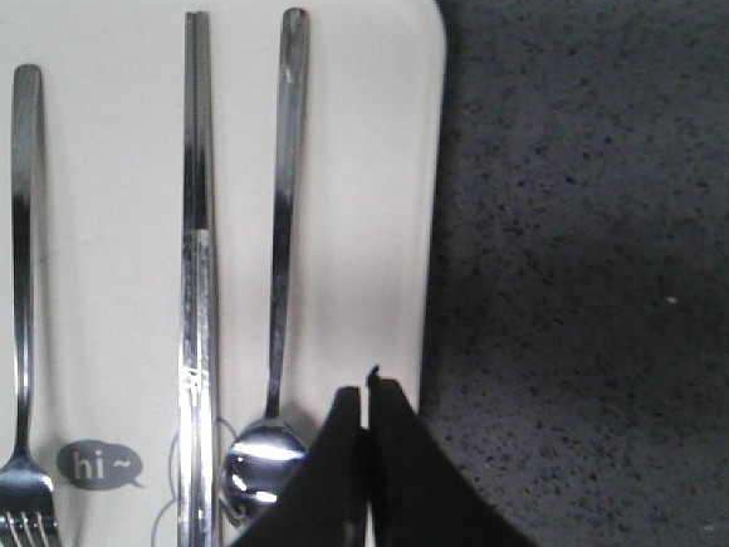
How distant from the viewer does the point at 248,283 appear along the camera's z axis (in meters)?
0.218

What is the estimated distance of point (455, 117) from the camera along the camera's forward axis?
0.211m

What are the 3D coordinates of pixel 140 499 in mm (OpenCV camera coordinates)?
(-80, 81, 224)

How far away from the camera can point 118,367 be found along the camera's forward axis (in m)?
0.223

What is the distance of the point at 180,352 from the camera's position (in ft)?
0.724

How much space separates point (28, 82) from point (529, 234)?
186 millimetres

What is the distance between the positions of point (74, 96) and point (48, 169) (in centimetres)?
2.8

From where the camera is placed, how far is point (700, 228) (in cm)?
20.4

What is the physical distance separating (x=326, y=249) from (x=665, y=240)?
11.3 centimetres

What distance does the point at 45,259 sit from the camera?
22.5 centimetres

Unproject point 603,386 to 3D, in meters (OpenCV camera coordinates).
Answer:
(0.079, 0.037, 0.208)

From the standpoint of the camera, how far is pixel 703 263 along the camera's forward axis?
0.671 ft

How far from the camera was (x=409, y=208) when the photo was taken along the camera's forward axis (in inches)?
8.25

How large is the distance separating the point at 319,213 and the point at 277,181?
0.062 feet

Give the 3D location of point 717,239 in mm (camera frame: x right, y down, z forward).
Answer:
(115, -11, 204)

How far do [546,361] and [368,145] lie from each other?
9.5 cm

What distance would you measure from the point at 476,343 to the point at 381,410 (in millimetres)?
117

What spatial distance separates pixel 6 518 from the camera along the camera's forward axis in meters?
0.215
